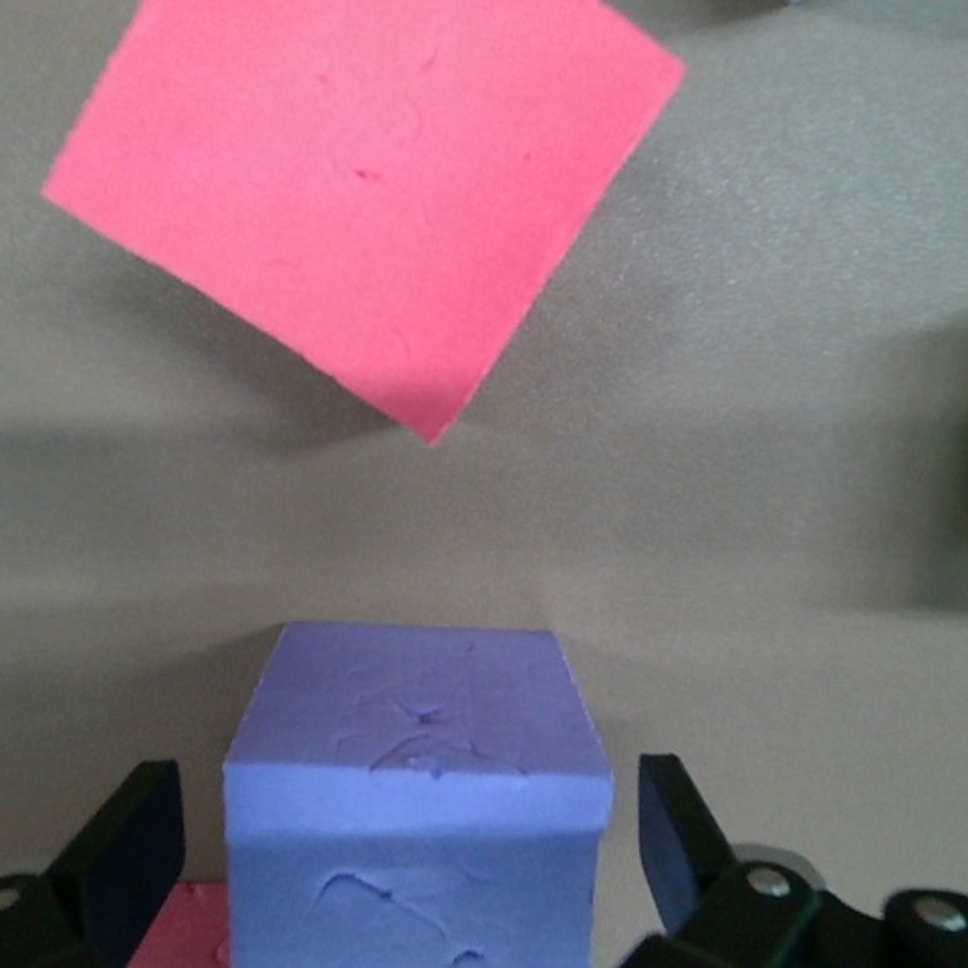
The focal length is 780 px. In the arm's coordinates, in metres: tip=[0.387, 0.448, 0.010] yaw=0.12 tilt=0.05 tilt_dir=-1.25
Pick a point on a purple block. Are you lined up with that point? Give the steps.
Purple block: at (410, 805)
Going straight down, the gripper lands at: (411, 771)
Gap right in the image ≈ 0.002 m
Gap up in the image ≈ 0.019 m, ignoring height (the point only appears below the landing spot because of the viewpoint)
Image right, in the arm's axes = (cos(yaw), sin(yaw)) = (cos(0.12), sin(0.12)) = (0.993, 0.120)
Image up, in the arm's axes = (-sin(yaw), cos(yaw)) = (-0.120, 0.993)
Move = gap right × image right + gap up × image up = 0.002 × (0.993, 0.120) + 0.019 × (-0.120, 0.993) = (0.000, 0.019) m
Goal = tip + move = (0.387, 0.448) + (0.000, 0.019) = (0.387, 0.467) m
Length of the move = √(0.000² + 0.019²) = 0.019 m
Lined up (within 0.02 m)? 0.019 < 0.02, so yes
